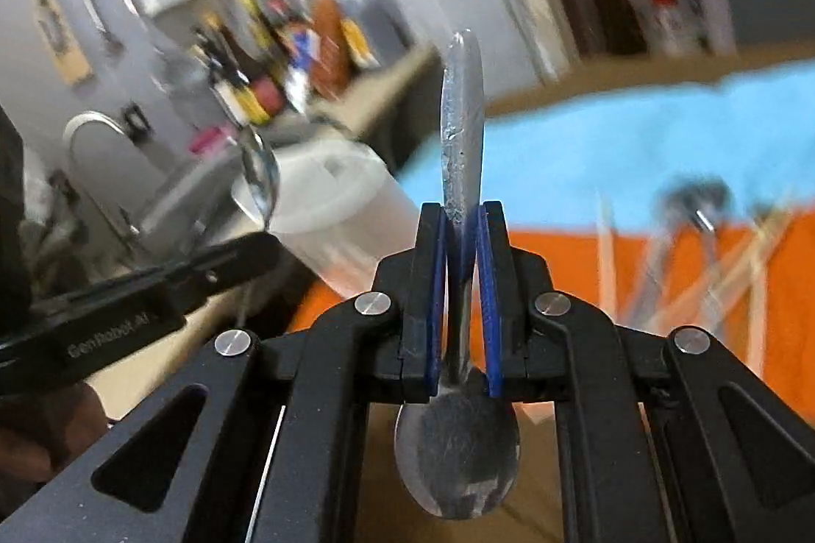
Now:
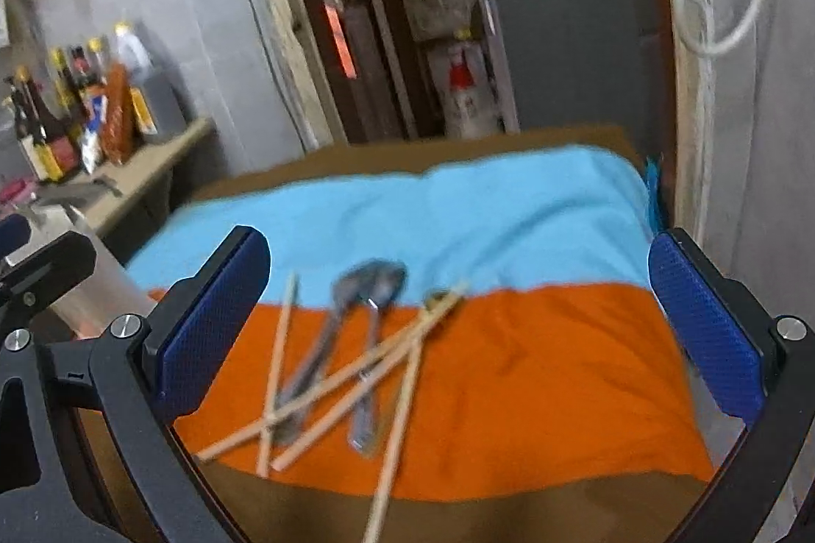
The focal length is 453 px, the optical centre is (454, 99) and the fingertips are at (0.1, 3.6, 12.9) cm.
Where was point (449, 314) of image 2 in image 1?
[786, 228]
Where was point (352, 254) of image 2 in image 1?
[663, 170]
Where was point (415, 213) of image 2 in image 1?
[720, 126]
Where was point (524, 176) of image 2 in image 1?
out of view
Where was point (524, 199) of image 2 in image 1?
out of view
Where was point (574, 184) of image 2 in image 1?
out of view
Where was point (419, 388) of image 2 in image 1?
[769, 306]
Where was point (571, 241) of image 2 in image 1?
out of view
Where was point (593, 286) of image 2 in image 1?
out of view
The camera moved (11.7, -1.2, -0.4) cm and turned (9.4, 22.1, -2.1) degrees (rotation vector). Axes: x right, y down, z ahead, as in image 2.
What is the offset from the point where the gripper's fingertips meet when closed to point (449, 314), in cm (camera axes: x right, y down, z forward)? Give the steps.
Match in image 1: (786, 228)
Lens distortion: too large to triangulate
Estimated depth ≈ 29.1 cm
Right of the camera ≈ -0.3 cm
Down from the camera ≈ 15.0 cm
From the fingertips = (right, down, depth) − fingertips = (-0.3, 15.0, 29.1) − (0.1, 3.6, 12.9) = (-0.4, 11.4, 16.2) cm
Between the fingers? no
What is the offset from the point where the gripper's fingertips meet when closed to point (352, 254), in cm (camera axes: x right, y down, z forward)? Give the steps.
Match in image 1: (663, 170)
Lens distortion: too large to triangulate
Estimated depth ≈ 36.3 cm
Right of the camera ≈ -8.7 cm
Down from the camera ≈ 13.1 cm
From the fingertips = (right, down, depth) − fingertips = (-8.7, 13.1, 36.3) − (0.1, 3.6, 12.9) = (-8.8, 9.5, 23.4) cm
Between the fingers? no
